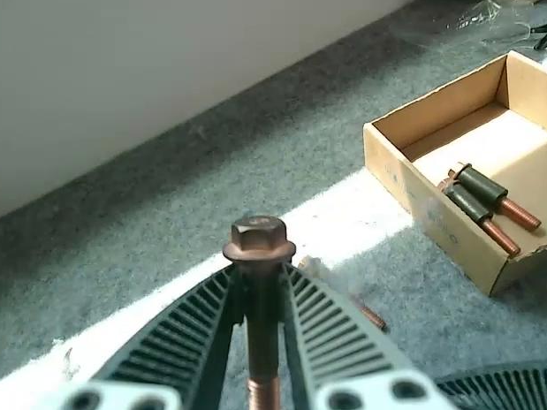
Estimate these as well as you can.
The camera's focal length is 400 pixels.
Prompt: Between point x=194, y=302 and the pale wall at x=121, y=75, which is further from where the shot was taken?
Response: the pale wall at x=121, y=75

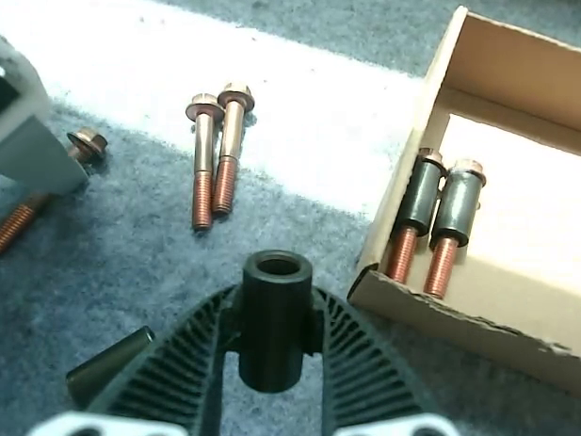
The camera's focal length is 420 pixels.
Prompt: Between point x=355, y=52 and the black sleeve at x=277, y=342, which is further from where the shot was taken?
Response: point x=355, y=52

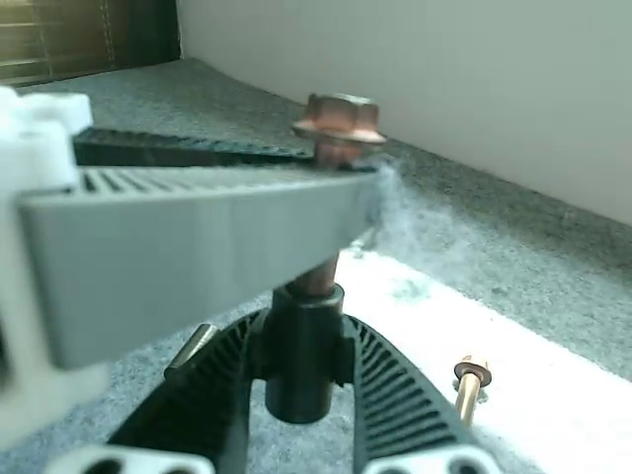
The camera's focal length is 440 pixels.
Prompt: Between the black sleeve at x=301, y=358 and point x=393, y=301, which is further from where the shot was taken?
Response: point x=393, y=301

